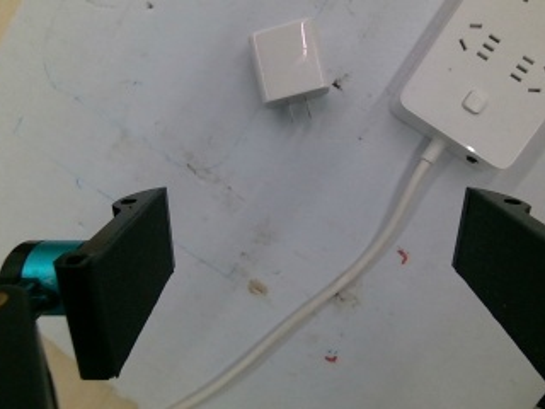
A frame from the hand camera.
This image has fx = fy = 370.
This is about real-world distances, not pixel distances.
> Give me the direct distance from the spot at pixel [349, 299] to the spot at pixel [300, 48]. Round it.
18 cm.
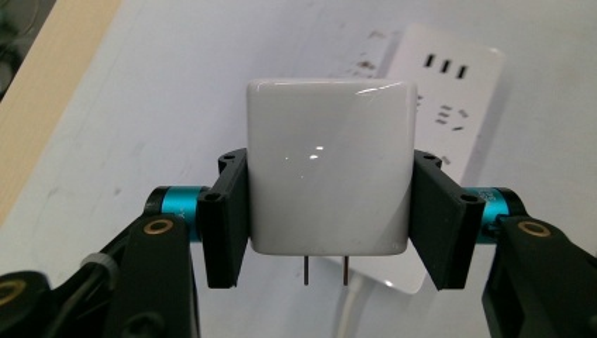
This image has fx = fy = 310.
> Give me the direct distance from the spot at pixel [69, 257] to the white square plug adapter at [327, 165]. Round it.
31 cm.
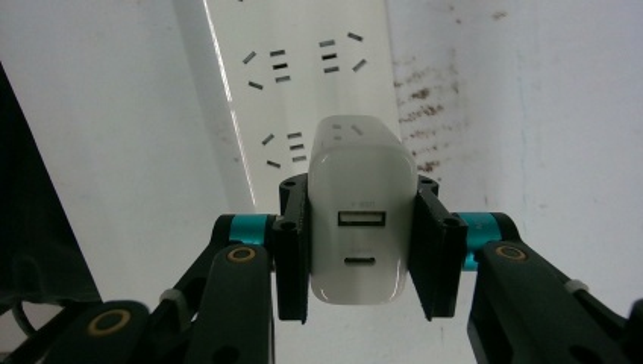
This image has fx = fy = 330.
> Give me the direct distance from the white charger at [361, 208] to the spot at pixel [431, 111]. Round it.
13 cm.
